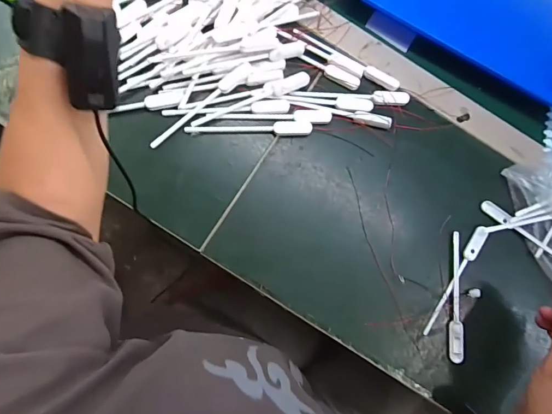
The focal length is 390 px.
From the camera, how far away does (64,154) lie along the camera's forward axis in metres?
0.323

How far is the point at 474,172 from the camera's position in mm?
477

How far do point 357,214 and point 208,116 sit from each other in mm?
205

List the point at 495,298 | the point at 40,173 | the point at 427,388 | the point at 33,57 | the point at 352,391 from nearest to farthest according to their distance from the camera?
the point at 33,57 < the point at 40,173 < the point at 427,388 < the point at 495,298 < the point at 352,391

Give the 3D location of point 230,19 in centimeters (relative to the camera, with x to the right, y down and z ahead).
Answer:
(-5.3, -21.6, 45.7)

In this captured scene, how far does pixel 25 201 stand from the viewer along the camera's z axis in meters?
0.318

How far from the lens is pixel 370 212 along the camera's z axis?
45.8cm

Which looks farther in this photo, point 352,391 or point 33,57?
point 352,391

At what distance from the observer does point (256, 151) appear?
458 millimetres

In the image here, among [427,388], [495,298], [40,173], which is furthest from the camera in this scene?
[495,298]

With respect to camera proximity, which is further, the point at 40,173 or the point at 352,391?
the point at 352,391

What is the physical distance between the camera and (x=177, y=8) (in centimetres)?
46.2

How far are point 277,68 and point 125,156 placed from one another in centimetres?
20.2

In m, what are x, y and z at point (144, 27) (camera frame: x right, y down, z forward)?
(-0.151, -0.206, 0.456)

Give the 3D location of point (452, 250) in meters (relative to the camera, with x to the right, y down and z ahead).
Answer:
(0.208, 0.052, 0.463)

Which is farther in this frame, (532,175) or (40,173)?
(532,175)

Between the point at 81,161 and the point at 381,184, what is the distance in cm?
32.0

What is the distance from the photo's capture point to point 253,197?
45.1cm

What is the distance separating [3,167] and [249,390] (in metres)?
0.264

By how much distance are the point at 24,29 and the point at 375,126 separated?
13.79 inches

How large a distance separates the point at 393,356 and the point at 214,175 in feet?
0.935

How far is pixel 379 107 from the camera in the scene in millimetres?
464

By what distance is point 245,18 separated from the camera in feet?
1.504
